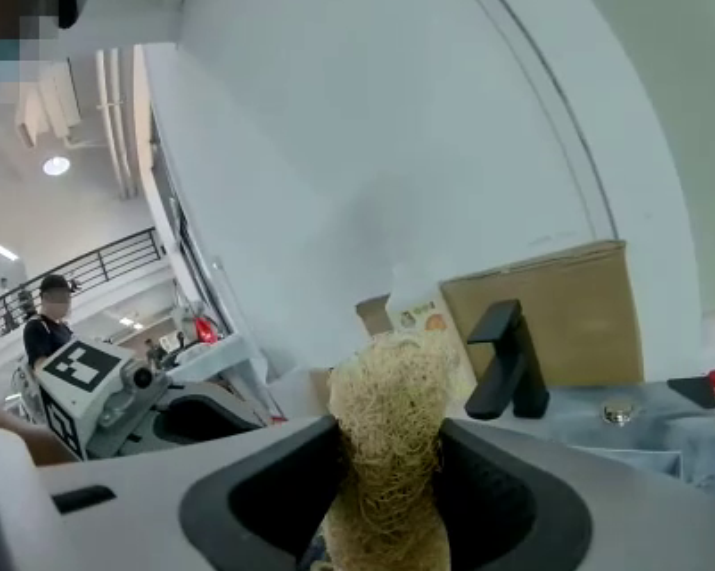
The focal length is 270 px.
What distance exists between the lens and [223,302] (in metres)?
1.979

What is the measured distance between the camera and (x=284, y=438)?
7.4cm

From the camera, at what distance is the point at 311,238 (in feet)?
2.640

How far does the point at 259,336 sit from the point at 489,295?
1.487m

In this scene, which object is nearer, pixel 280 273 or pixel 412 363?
pixel 412 363

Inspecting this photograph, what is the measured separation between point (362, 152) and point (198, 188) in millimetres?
1454

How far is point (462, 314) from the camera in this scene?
455mm

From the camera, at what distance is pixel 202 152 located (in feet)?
4.282

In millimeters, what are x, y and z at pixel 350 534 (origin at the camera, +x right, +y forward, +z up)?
(-5, 80, -93)

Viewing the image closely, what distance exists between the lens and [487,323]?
297 millimetres

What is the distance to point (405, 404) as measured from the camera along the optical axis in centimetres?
8.5

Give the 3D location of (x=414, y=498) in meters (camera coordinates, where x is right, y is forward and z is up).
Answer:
(0.017, 0.075, -0.072)

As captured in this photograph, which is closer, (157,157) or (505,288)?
(505,288)

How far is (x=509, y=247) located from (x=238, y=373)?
1239mm

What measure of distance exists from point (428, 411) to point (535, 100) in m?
0.413

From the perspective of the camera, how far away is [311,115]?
2.032ft

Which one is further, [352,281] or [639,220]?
[352,281]

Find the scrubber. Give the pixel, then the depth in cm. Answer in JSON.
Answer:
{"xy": [387, 439], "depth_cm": 8.0}
